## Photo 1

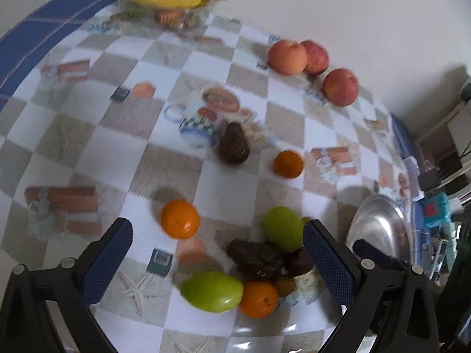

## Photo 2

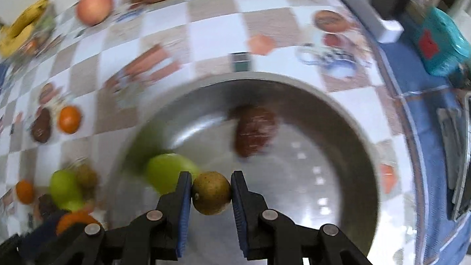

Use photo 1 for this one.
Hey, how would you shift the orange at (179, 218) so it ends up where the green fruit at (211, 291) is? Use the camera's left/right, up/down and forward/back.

27 mm right, 58 mm down and 23 mm back

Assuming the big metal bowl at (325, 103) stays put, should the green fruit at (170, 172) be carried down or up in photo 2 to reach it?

Up

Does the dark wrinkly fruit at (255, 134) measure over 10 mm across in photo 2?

Yes

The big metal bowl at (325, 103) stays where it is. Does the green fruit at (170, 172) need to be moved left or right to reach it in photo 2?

Right

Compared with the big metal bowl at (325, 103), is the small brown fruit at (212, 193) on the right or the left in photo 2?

Left

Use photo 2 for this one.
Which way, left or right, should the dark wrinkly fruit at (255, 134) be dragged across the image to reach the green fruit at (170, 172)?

Left

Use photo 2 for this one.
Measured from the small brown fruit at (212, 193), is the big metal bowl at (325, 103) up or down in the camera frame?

Up

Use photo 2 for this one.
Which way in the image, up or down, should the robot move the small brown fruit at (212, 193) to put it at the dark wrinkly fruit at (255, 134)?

Up

